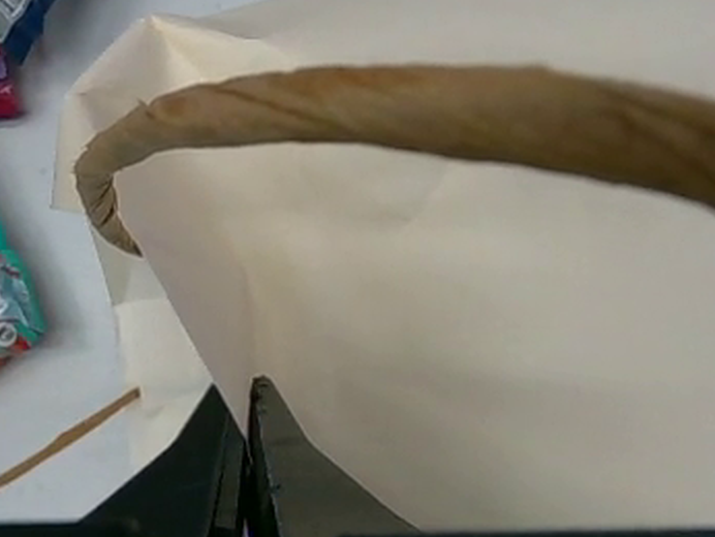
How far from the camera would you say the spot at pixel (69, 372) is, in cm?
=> ~38.8 cm
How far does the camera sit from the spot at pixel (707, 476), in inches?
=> ~12.3 in
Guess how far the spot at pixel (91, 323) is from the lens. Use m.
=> ~0.391 m
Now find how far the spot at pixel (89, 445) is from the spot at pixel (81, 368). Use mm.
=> ~38 mm
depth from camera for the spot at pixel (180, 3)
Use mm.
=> ~419 mm
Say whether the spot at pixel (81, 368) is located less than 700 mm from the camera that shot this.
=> yes
